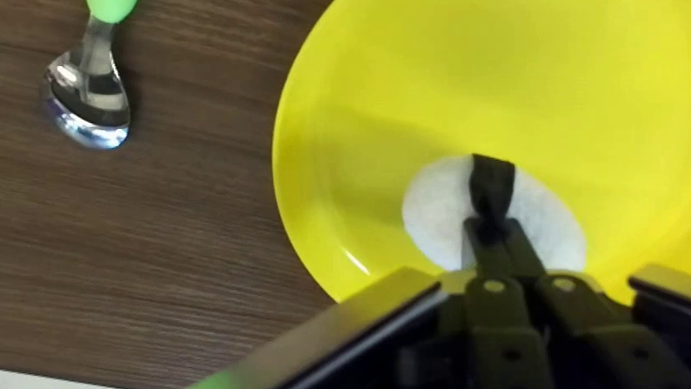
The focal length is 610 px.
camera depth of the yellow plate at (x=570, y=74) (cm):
21
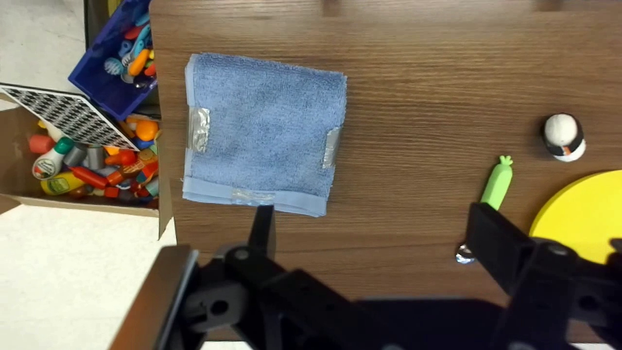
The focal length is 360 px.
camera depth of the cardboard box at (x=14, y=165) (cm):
93
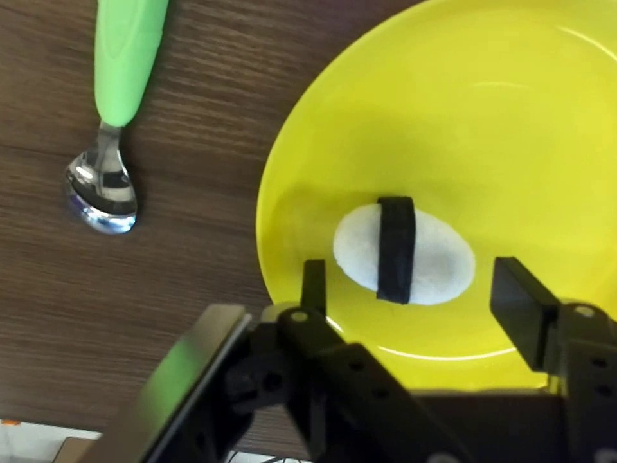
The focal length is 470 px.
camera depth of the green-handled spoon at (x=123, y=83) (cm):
17
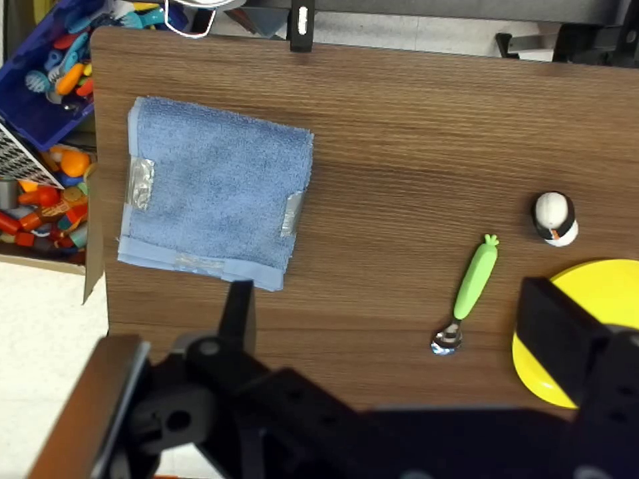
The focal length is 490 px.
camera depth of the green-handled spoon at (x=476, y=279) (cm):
51
